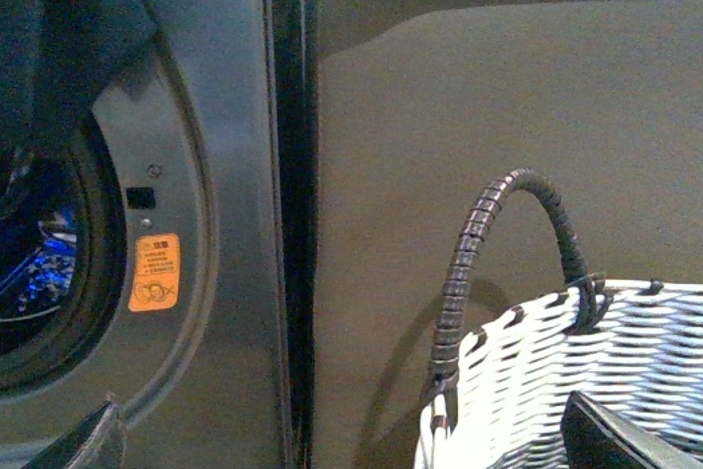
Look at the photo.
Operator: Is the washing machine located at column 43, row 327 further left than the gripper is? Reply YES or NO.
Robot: YES.
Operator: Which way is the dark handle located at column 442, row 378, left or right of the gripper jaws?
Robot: Right.
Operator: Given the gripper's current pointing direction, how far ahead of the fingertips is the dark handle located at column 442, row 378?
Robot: About 4.0 inches.
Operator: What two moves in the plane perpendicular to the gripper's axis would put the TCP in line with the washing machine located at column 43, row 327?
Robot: Left by 7.8 inches; down by 6.4 inches.
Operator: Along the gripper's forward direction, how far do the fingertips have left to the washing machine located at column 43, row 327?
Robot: About 10.6 inches.
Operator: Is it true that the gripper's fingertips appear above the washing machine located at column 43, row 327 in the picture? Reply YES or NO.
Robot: NO.
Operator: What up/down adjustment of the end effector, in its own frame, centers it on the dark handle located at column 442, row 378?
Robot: Down by 3.0 inches.
